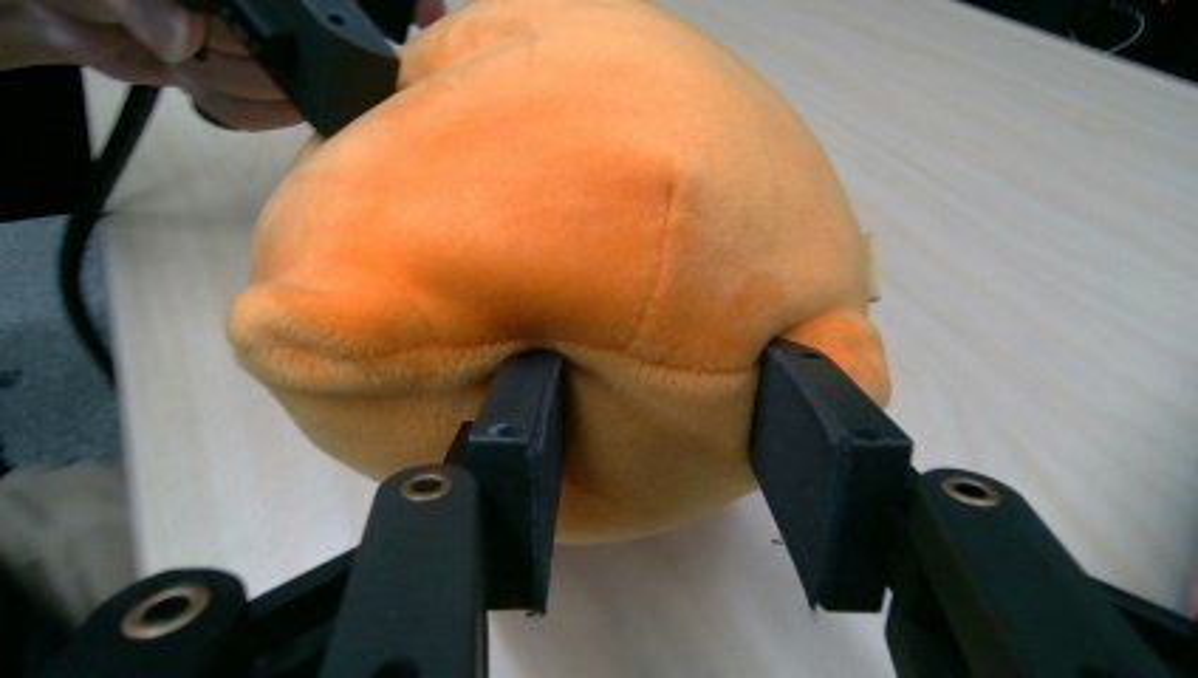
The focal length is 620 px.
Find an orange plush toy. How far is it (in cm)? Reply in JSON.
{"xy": [574, 204], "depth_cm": 10.3}
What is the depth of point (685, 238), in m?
0.103
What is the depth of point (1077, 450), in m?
0.203
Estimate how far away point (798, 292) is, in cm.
9.8
